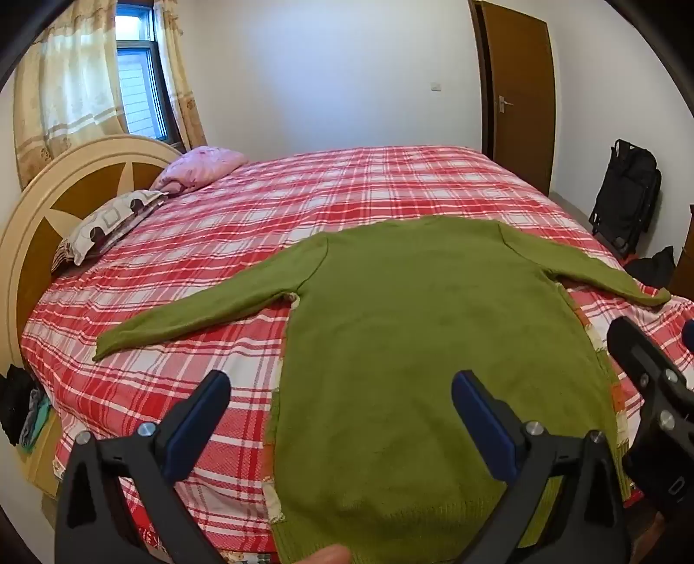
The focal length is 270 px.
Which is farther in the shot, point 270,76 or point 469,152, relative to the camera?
point 270,76

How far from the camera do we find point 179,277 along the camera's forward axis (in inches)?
17.59

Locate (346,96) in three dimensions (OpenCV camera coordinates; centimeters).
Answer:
(6.4, -163.9, 174.7)

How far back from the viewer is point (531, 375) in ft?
0.680

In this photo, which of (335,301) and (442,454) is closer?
(442,454)

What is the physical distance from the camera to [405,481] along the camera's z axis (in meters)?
0.170

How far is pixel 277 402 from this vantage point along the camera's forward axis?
0.232m

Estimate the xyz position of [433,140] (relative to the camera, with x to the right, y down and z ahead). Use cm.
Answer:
(82.0, -133.7, 190.9)

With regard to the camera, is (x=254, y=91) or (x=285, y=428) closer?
(x=285, y=428)

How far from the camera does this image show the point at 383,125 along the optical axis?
6.187 ft

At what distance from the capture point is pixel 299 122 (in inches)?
74.87

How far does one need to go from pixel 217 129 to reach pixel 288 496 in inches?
104.00

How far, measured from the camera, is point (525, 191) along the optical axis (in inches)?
23.23

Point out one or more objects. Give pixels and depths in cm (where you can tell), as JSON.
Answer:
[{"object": "round headboard", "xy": [47, 203]}, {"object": "red plaid bed", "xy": [303, 195], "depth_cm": 70.3}, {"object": "green long-sleeved sweater", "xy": [412, 329], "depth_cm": 27.8}]

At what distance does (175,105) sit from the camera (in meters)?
1.212

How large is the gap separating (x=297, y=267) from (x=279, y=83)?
220.3 cm

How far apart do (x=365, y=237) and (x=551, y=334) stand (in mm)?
323

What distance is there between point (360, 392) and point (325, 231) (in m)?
0.319
